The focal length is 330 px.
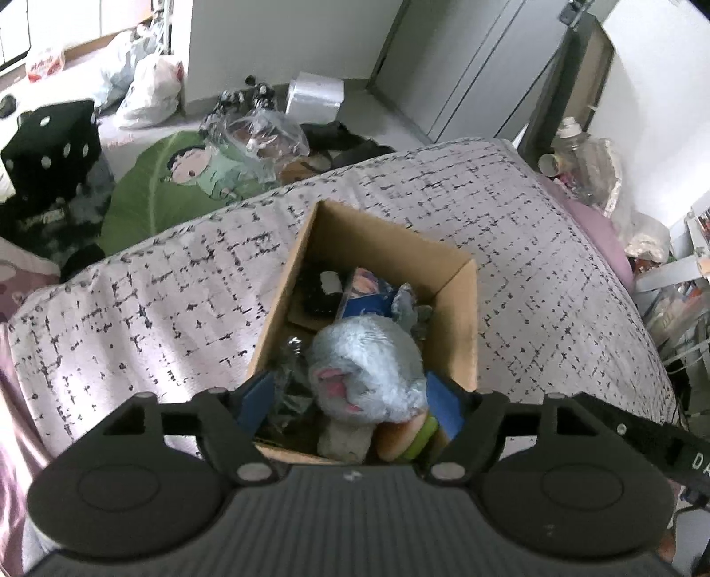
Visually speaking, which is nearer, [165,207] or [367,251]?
[367,251]

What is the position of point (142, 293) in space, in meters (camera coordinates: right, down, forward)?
(-0.197, -0.003, 0.268)

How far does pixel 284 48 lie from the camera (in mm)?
1009

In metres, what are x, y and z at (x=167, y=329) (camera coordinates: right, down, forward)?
(-0.166, 0.029, 0.264)

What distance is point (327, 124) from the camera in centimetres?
108.8

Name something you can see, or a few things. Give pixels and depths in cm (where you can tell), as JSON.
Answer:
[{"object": "open cardboard box", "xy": [457, 310], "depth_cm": 28.9}, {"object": "green leaf-shaped cushion", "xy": [147, 195], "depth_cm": 82.3}, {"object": "patterned bedspread", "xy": [155, 302], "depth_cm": 27.0}, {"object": "black plush die", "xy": [53, 147]}]

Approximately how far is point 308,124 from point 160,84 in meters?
0.579

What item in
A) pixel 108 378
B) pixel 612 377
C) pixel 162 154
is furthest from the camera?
pixel 162 154

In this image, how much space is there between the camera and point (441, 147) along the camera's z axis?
52.1 centimetres

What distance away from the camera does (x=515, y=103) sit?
955mm

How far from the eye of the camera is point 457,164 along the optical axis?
503 mm

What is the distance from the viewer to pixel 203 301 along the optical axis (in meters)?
0.290

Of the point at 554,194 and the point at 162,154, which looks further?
the point at 162,154

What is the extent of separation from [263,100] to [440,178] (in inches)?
35.27

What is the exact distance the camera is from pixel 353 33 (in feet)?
3.598

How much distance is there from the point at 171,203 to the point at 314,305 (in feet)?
2.557

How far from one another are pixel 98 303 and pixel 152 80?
1034mm

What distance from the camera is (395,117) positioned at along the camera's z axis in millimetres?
1401
